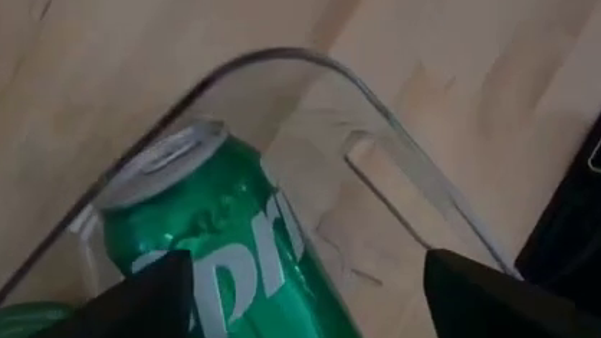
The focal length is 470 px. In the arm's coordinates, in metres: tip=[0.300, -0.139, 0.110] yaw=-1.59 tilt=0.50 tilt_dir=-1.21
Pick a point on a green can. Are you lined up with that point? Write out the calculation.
Green can: at (229, 281)
Spot straight below the gripper: (239, 235)
Error right in the image ≈ -0.004 m
Error up in the image ≈ -0.014 m
Image right, in the arm's axes = (cos(yaw), sin(yaw)) = (cos(-1.59), sin(-1.59)) = (-0.019, -1.000)
Image up, in the arm's axes = (-sin(yaw), cos(yaw)) = (1.000, -0.019)
Move = error right × image right + error up × image up = -0.004 × (-0.019, -1.000) + (-0.014) × (1.000, -0.019) = (-0.014, 0.004) m
Goal = tip + move = (0.300, -0.139) + (-0.014, 0.004) = (0.286, -0.135) m
Distance to move = √((-0.014)² + 0.004²) = 0.015 m
Lined up (within 0.02 m)? 0.015 < 0.02, so yes
